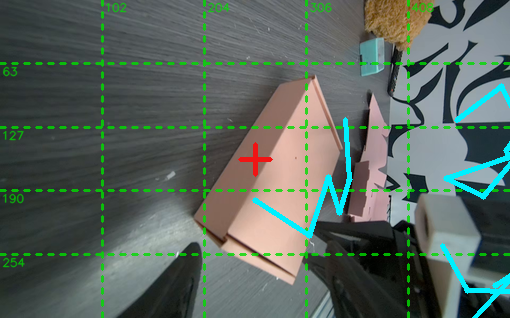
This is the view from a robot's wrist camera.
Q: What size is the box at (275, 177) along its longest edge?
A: 15.1 centimetres
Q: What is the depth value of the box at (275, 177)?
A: 13.6 centimetres
